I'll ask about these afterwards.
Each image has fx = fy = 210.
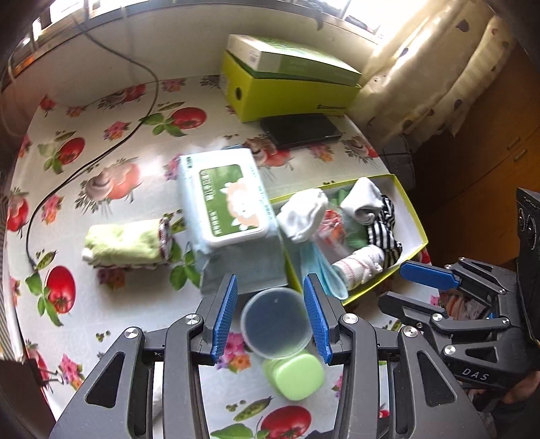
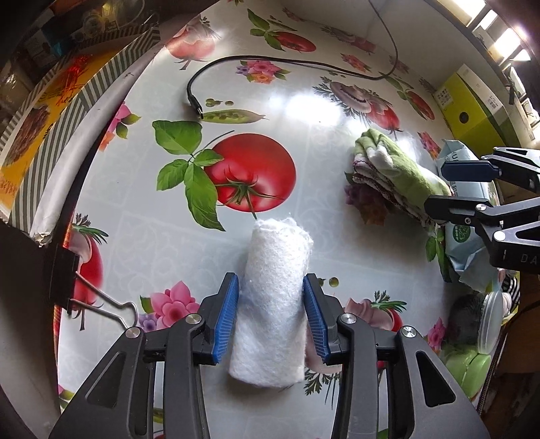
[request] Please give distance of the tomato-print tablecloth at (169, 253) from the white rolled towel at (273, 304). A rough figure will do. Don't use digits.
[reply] Three inches.
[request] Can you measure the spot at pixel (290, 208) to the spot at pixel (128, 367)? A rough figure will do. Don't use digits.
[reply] Five inches.
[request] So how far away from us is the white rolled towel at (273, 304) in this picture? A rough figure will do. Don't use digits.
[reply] Four inches.
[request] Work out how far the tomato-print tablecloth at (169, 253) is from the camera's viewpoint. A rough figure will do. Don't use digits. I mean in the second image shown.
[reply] Five inches.
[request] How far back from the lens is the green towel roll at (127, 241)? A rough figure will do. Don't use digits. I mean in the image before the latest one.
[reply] Seven inches.
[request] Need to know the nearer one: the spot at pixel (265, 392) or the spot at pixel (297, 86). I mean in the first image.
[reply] The spot at pixel (265, 392).
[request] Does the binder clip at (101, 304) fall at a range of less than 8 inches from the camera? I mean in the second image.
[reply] Yes.
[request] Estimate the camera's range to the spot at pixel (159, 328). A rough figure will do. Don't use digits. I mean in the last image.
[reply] Four inches.
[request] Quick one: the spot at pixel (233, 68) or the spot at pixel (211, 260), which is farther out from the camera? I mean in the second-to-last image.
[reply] The spot at pixel (233, 68).
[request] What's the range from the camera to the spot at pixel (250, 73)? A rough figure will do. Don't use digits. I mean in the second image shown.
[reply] Seven inches.
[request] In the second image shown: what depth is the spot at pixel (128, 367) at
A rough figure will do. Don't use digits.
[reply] Two inches.
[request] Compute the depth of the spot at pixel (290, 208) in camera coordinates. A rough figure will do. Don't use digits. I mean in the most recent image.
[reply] Six inches.
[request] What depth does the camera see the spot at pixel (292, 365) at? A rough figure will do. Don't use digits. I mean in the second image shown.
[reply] Four inches.
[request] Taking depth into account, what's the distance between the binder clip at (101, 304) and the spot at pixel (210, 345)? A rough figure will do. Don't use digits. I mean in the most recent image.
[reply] Four inches.
